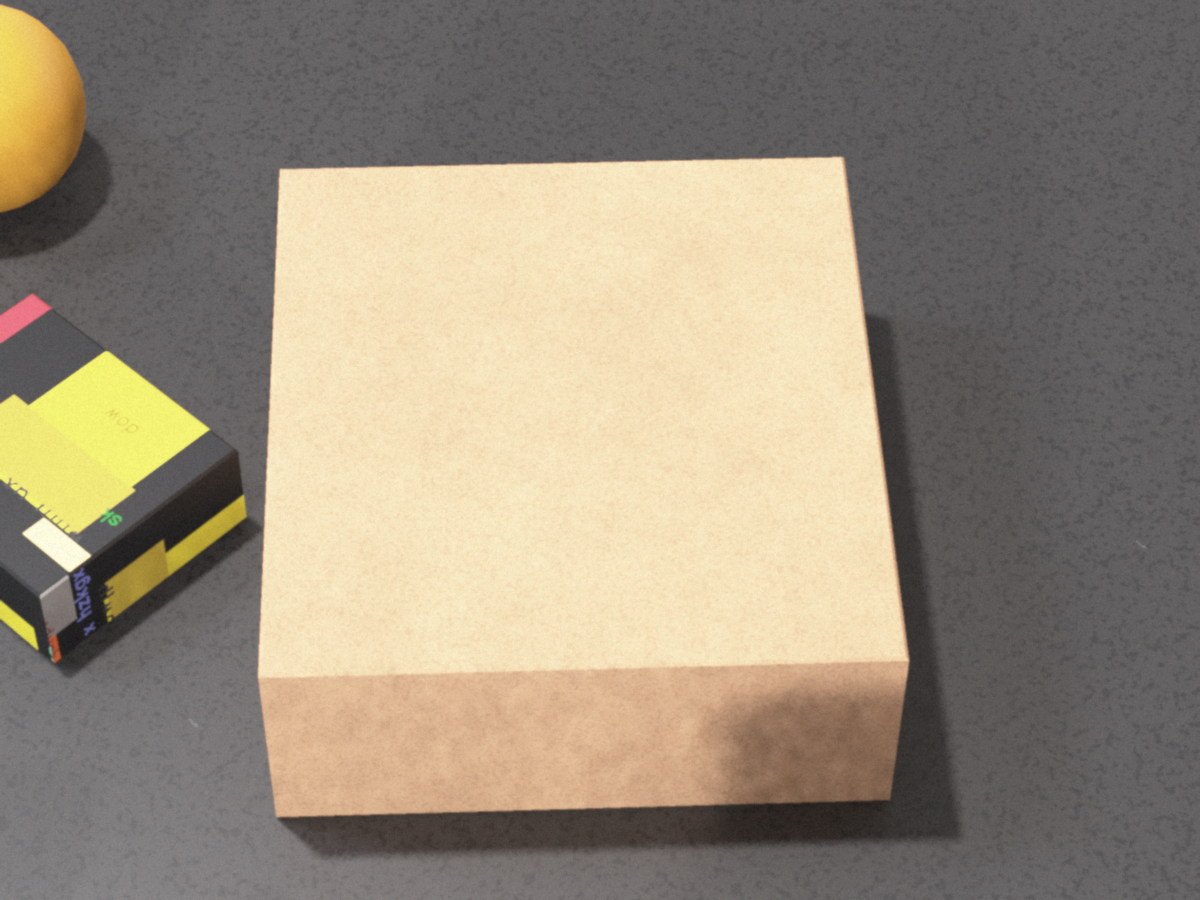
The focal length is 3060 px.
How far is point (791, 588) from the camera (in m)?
0.740
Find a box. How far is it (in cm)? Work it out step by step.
Location: (575, 492)
Edge pixels: (266, 493), (884, 476)
Size in the image = sqrt((884 - 266)^2 + (493 - 476)^2) = 618 px
Physical size: about 15.3 cm
Depth = focal length * physical size / size in the image = 3060 * 15.3 / 618 = 75.8 cm
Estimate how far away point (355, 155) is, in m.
0.923
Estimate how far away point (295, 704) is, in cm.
73.1
